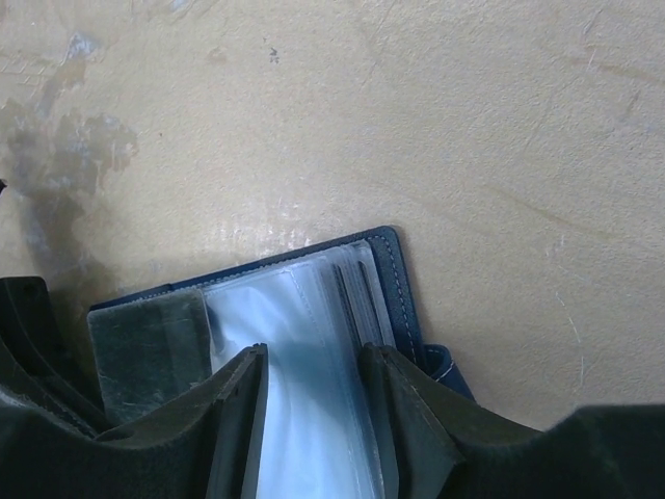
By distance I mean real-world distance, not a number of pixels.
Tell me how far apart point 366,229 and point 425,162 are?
0.031 m

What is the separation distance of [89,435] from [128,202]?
102mm

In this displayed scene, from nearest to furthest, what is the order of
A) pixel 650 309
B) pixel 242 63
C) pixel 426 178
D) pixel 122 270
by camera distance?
1. pixel 650 309
2. pixel 426 178
3. pixel 242 63
4. pixel 122 270

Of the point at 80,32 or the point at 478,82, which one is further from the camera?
the point at 80,32

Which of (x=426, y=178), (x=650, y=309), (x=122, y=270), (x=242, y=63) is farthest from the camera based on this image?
(x=122, y=270)

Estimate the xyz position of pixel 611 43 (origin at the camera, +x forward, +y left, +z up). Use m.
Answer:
(0.129, -0.079, 0.059)

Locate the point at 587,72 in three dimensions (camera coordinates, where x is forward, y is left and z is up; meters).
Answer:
(0.132, -0.074, 0.051)

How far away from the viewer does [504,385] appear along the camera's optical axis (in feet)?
0.476

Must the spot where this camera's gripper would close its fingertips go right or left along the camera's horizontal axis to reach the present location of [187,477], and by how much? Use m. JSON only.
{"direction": "left", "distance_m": 0.017}

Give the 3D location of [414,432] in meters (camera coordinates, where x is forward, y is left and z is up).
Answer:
(0.088, -0.016, -0.036)

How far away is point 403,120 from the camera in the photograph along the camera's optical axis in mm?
155

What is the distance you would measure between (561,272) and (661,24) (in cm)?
7.3

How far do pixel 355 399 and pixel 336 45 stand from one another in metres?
0.125

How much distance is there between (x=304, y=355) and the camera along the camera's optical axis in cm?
15.4

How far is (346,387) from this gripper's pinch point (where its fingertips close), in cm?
1.3

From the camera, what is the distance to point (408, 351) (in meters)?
0.152

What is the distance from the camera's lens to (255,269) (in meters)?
0.175

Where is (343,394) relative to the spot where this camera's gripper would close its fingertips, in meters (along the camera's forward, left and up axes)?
(0.004, -0.008, -0.011)

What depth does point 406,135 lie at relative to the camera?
155 mm

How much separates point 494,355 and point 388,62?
104mm

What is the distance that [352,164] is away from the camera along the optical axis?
0.163m

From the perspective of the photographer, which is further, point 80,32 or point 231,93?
point 80,32

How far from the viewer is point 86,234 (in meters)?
0.223

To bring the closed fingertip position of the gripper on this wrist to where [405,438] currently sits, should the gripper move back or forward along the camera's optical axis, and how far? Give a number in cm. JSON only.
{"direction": "back", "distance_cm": 4.9}

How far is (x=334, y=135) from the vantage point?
0.166 metres

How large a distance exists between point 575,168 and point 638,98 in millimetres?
24
